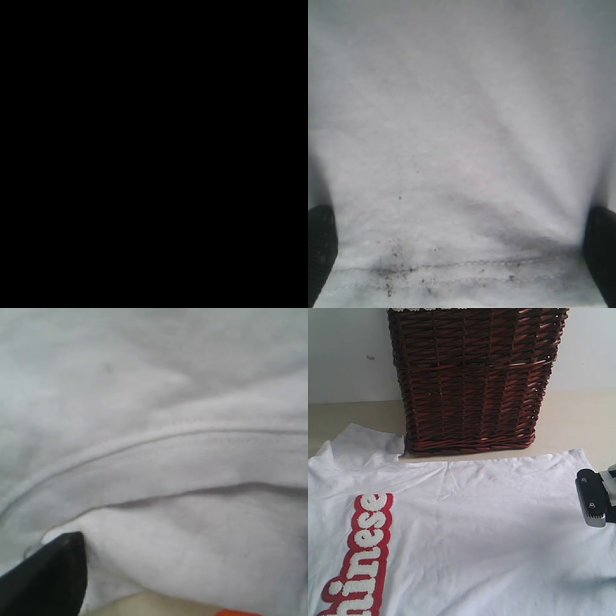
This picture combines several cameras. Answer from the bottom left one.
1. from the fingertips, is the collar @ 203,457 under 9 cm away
Yes.
